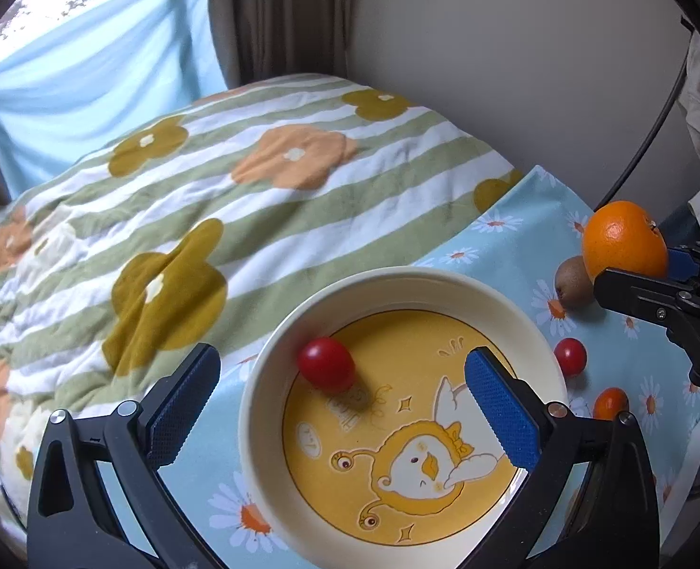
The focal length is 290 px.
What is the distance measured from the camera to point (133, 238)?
0.463m

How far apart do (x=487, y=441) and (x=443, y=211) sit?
0.447 m

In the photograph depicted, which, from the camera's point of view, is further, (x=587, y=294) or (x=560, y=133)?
(x=560, y=133)

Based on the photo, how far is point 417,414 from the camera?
168 mm

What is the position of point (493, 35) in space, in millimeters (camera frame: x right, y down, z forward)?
(424, -703, 526)

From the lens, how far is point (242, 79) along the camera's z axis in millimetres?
956

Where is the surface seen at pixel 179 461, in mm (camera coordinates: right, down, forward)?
(-111, 120, 143)

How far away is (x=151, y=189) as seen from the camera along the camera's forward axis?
0.530 metres

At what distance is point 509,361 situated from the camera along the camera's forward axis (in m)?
0.183

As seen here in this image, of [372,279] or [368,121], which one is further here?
[368,121]

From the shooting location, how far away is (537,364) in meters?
0.166

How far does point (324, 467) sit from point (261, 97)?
95.9 cm

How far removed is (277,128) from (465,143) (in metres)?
0.480

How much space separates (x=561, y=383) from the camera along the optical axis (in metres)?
0.148

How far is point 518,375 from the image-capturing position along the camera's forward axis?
0.578ft

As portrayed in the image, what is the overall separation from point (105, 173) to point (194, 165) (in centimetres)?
30.6

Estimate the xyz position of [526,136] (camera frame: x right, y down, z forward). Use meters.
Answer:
(0.529, -0.426, 0.667)

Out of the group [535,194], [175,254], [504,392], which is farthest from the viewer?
[175,254]

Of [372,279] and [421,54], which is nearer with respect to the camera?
[372,279]

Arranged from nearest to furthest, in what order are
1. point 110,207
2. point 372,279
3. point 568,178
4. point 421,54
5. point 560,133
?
point 372,279, point 110,207, point 560,133, point 568,178, point 421,54

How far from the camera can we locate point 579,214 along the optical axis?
0.971 feet

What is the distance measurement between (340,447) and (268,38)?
131.2 cm

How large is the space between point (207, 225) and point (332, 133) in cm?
39.4
